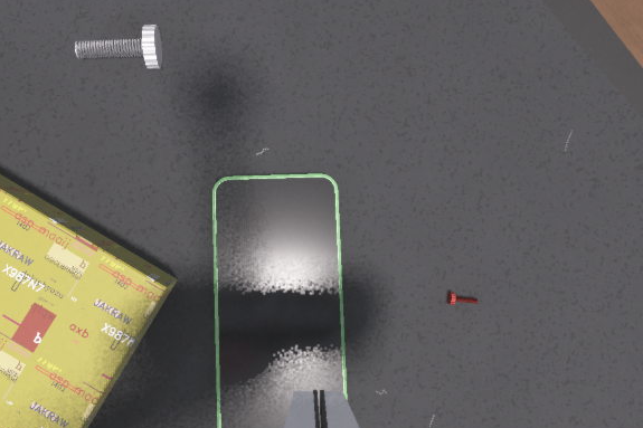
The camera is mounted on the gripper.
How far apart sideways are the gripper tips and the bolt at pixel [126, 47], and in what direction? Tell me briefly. Approximately 100 mm left.
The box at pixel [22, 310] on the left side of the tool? Yes.
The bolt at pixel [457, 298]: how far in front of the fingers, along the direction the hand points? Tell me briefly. 123 mm or so.
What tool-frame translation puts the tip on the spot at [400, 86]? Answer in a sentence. Travel 57 mm right, 86 mm up and 169 mm forward.
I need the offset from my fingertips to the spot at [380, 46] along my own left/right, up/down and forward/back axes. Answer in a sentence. You'd move 45 mm right, 109 mm up and 176 mm forward.
